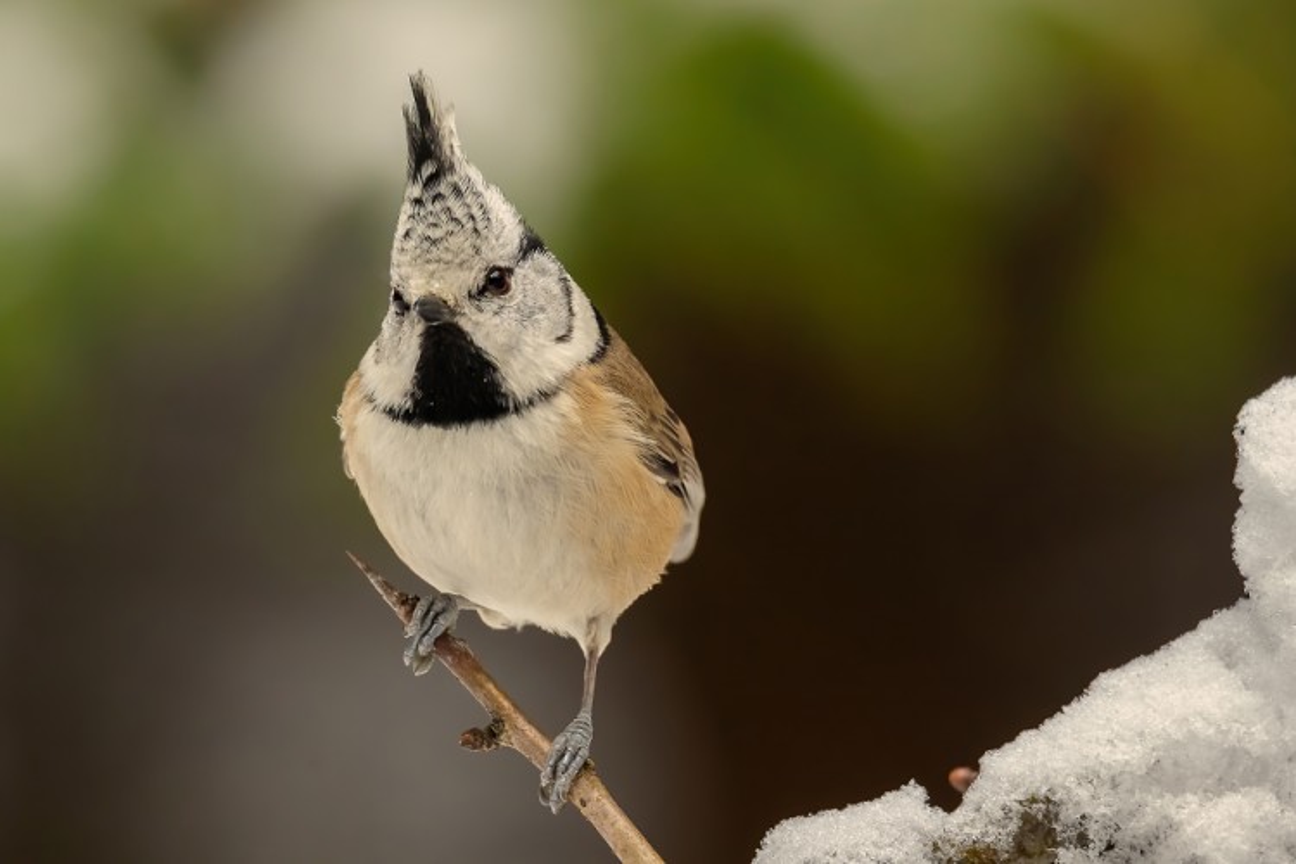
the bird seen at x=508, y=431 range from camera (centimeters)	31
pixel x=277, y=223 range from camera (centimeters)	39
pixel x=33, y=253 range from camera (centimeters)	37
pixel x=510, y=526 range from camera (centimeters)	31
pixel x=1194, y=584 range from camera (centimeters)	42
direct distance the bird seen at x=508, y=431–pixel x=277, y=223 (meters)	0.10
